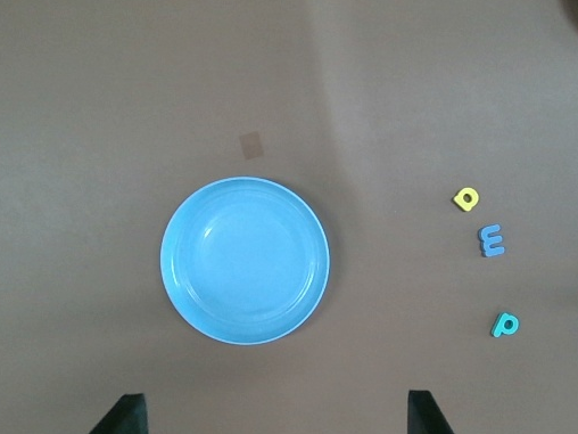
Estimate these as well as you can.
1. Pixel (551, 261) is how far from the camera? A rough figure will do.
The distance between the camera and pixel (551, 261) comes out to 522 millimeters.
2. Checking: how far is pixel (311, 316) from my camera right now? A rough figure will do.
The estimated depth of pixel (311, 316) from the camera is 540 millimeters.
3. Tell me the distance from the viewpoint to pixel (467, 252). A rough figure will do.
Pixel (467, 252) lies at roughly 528 millimeters from the camera.
4. Depth to pixel (157, 66), please. A rough figure will do.
The camera sees pixel (157, 66) at a depth of 541 millimeters.
5. Pixel (93, 273) — depth? A rough figure will do.
From where the picture was taken, pixel (93, 273) is about 553 millimeters away.
6. Compute the depth of pixel (182, 240) in camera coordinates. A rough figure will do.
Pixel (182, 240) lies at roughly 532 millimeters from the camera.
7. How far do you reckon pixel (551, 261) is from pixel (311, 316)? A rough figure will do.
From pixel (551, 261) to pixel (311, 316) it is 302 millimeters.
